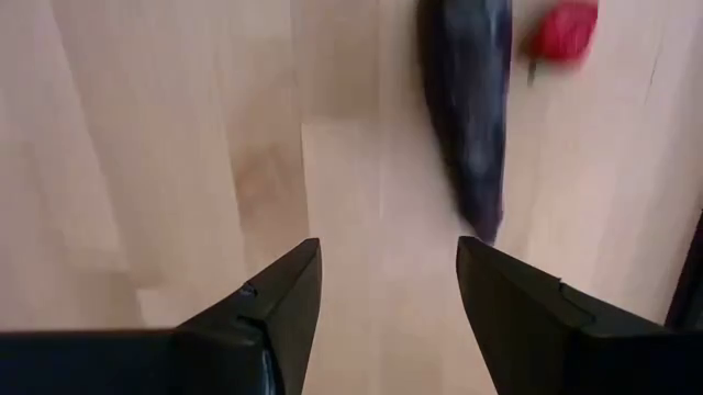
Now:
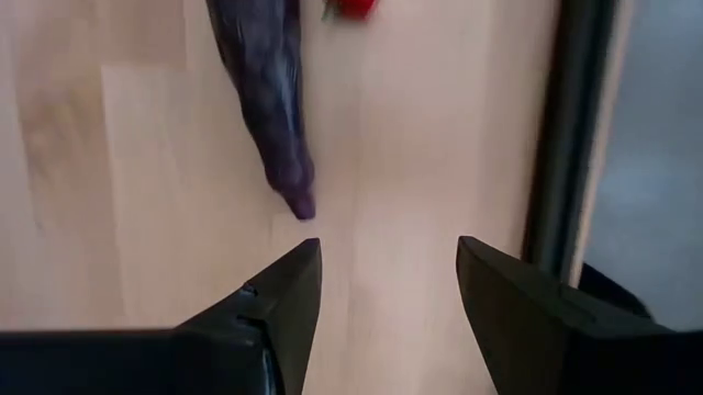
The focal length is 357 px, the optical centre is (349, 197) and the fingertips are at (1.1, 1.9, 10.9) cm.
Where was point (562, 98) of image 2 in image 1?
out of view
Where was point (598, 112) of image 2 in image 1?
out of view
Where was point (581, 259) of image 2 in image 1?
out of view
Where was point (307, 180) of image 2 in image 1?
[496, 220]
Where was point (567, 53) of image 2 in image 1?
out of view
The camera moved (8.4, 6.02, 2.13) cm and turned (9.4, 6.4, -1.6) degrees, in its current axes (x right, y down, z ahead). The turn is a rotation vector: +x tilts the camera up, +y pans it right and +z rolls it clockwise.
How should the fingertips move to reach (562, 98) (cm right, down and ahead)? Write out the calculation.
In image 1: out of view, so can't triangulate
Depth by eye ≈ 18.0 cm
Right of the camera ≈ 10.9 cm
Down from the camera ≈ -5.1 cm
From the fingertips = (right, down, depth) - fingertips = (10.9, -5.1, 18.0) - (1.1, 1.9, 10.9) = (9.8, -7.0, 7.1) cm
If I closed now, would that point be between the fingertips? no
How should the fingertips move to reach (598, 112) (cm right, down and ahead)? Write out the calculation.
In image 1: out of view, so can't triangulate
Depth by eye ≈ 17.9 cm
Right of the camera = (x - centre x) × depth / focal length = (598 - 349) × 17.9 / 357 = 12.5 cm
Down from the camera = (y - centre y) × depth / focal length = (112 - 197) × 17.9 / 357 = -4.3 cm
From the fingertips = (right, down, depth) - fingertips = (12.5, -4.3, 17.9) - (1.1, 1.9, 10.9) = (11.4, -6.2, 7.0) cm
If I closed now, would that point be between the fingertips? no
